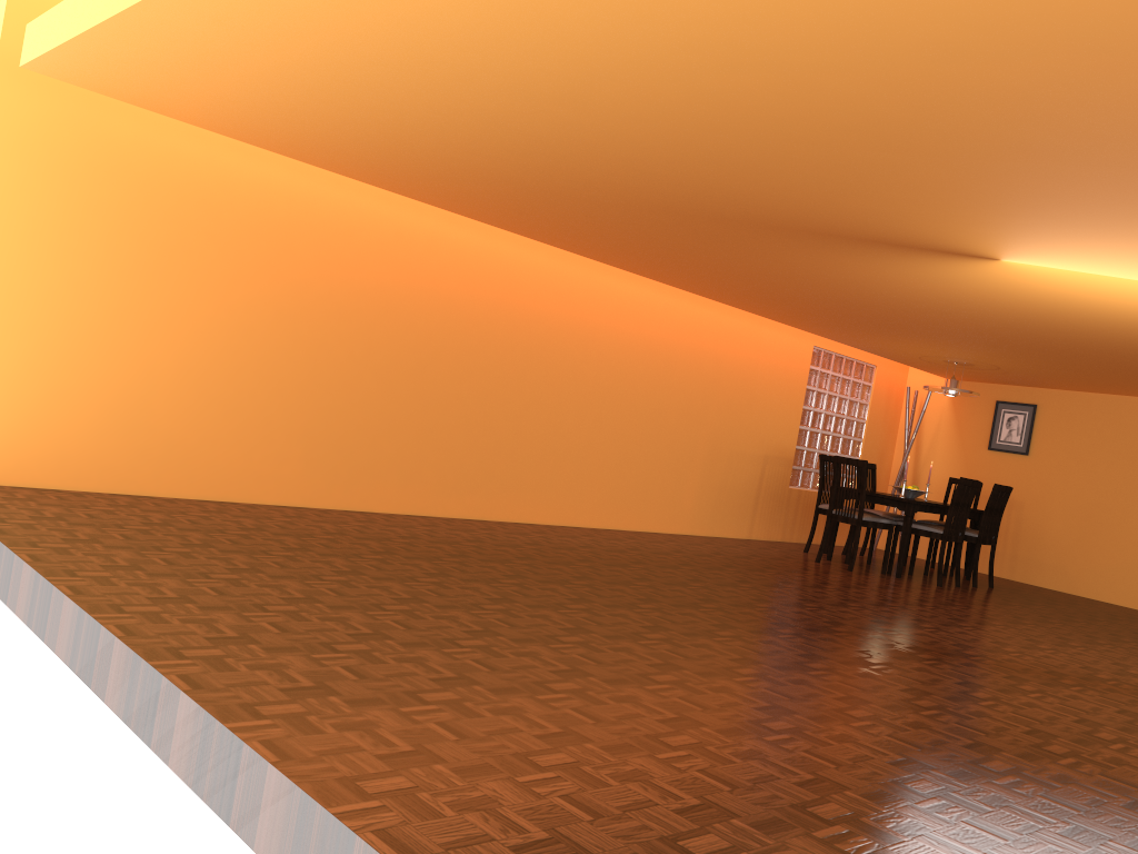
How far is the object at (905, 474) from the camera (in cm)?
749.1
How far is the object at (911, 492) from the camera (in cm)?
773.0
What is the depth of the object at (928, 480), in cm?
792.2
